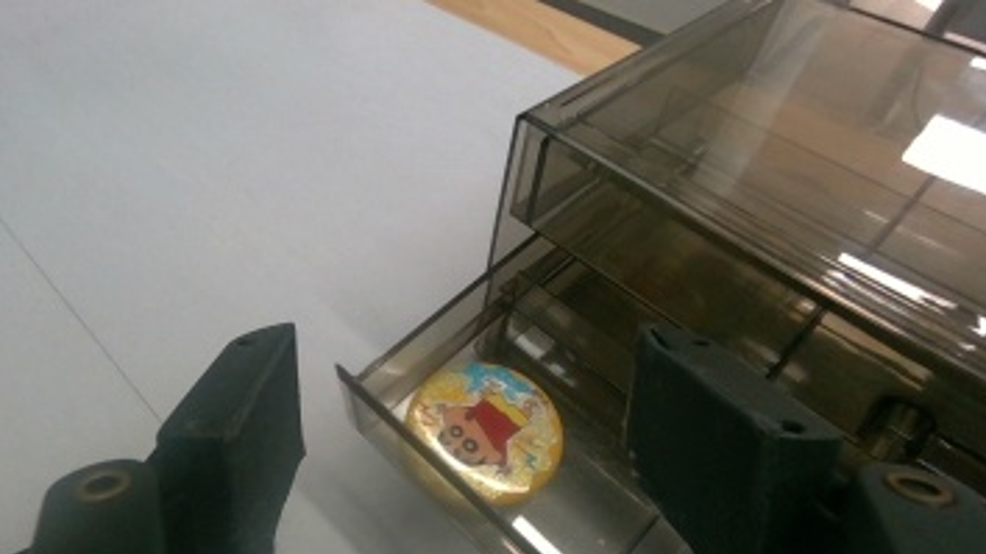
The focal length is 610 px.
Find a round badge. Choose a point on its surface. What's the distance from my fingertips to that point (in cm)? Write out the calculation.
Where the fingertips would meet: at (459, 368), depth ≈ 11.2 cm
Round badge: at (483, 418), depth ≈ 16.9 cm
Ahead = object depth - fingertip depth = 16.9 - 11.2 = 5.7 cm
Right of the fingertips ≈ 1.1 cm
Down from the fingertips ≈ 1.7 cm
Total distance = √(ahead² + right² + down²) = √(5.7² + 1.1² + 1.7²) = 6.0 cm
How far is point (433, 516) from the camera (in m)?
0.194
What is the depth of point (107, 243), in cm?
26.5
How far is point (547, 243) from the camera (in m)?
0.181
